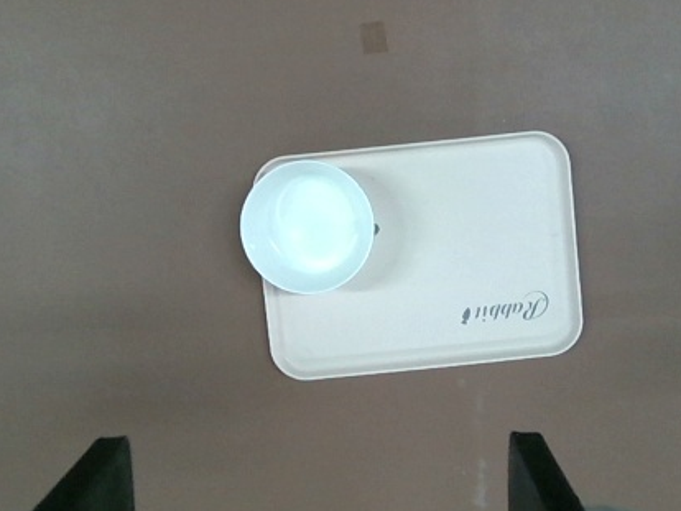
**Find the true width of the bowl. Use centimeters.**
about 12 cm

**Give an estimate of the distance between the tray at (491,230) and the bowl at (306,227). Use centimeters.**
about 18 cm

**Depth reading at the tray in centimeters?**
about 62 cm

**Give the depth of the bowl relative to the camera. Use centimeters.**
about 61 cm

